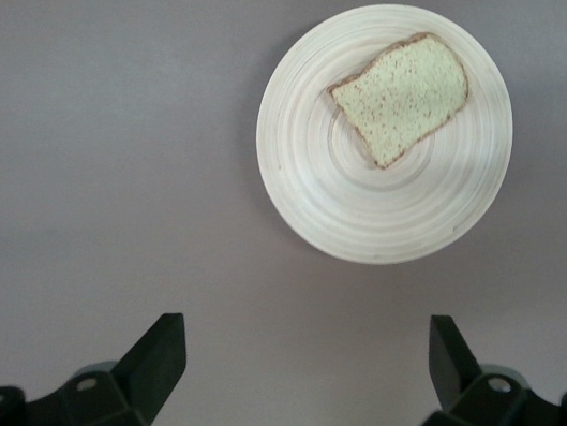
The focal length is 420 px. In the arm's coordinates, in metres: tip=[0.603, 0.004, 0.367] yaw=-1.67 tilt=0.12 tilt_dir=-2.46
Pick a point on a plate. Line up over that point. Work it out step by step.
Plate: pixel (309, 189)
Going straight down, the gripper lands at: (301, 185)
Error right in the image ≈ 0.010 m
Error up in the image ≈ -0.006 m
Image right, in the arm's axes = (cos(yaw), sin(yaw)) = (cos(-1.67), sin(-1.67)) = (-0.099, -0.995)
Image up, in the arm's axes = (-sin(yaw), cos(yaw)) = (0.995, -0.099)
Move = error right × image right + error up × image up = 0.010 × (-0.099, -0.995) + (-0.006) × (0.995, -0.099) = (-0.007, -0.009) m
New position = tip + move = (0.603, 0.004) + (-0.007, -0.009) = (0.596, -0.005) m
Distance to move = √((-0.007)² + (-0.009)²) = 0.011 m
Lined up already (within 0.02 m)? 0.011 < 0.02, so yes
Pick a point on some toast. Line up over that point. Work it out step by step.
Toast: pixel (400, 98)
Going straight down, the gripper lands at: (301, 185)
Error right in the image ≈ 0.120 m
Error up in the image ≈ 0.101 m
Image right, in the arm's axes = (cos(yaw), sin(yaw)) = (cos(-1.67), sin(-1.67)) = (-0.099, -0.995)
Image up, in the arm's axes = (-sin(yaw), cos(yaw)) = (0.995, -0.099)
Move = error right × image right + error up × image up = 0.120 × (-0.099, -0.995) + 0.101 × (0.995, -0.099) = (0.089, -0.129) m
New position = tip + move = (0.603, 0.004) + (0.089, -0.129) = (0.692, -0.125) m
Distance to move = √(0.089² + (-0.129)²) = 0.157 m
Lined up already (within 0.02 m)? 0.157 ≥ 0.02, so no
